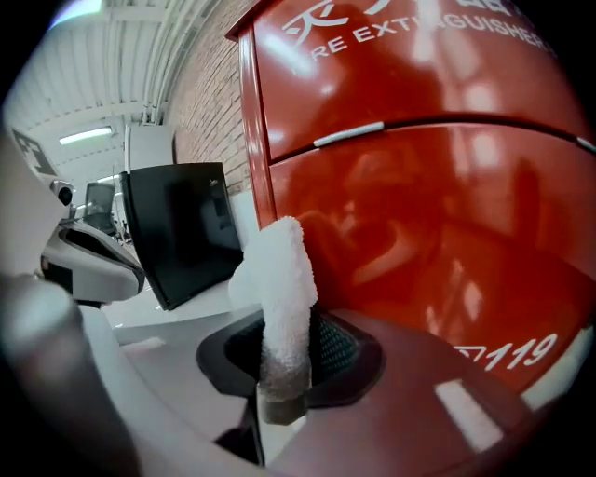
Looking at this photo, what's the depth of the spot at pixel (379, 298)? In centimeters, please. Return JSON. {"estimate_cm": 8}
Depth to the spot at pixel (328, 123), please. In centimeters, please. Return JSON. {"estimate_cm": 7}
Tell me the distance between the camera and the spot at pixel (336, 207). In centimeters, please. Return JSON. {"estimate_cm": 8}
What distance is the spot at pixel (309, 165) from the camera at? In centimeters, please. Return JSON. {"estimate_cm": 8}
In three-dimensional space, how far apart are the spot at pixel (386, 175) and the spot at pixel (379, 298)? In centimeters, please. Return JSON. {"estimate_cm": 7}
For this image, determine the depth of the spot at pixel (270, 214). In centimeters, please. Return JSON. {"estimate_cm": 11}
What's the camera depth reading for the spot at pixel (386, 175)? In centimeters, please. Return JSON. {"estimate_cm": 6}
